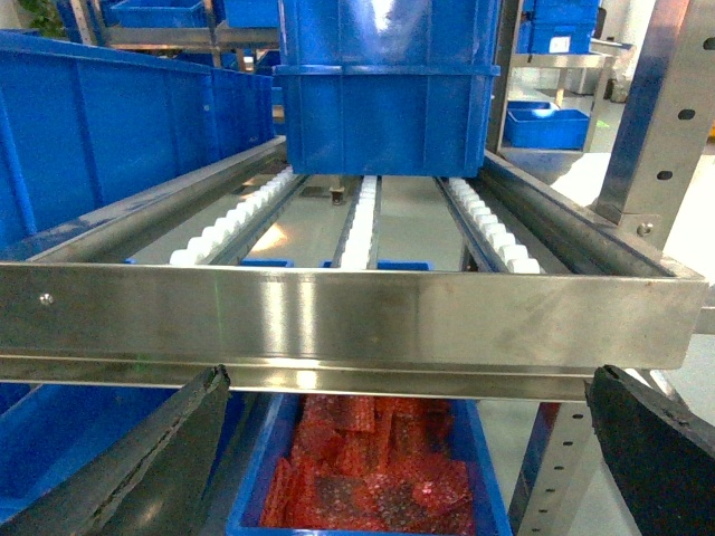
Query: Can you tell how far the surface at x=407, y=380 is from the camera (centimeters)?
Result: About 32.4 cm from the camera.
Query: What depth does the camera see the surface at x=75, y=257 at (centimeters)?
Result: Around 35.3 cm.
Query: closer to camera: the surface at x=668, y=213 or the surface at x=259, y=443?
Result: The surface at x=668, y=213 is closer.
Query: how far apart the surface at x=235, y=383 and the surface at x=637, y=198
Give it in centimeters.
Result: Estimated: 36.3 cm.
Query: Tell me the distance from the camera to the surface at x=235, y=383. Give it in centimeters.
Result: Roughly 32.9 cm.
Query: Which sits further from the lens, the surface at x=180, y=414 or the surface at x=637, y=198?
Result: I think the surface at x=637, y=198.
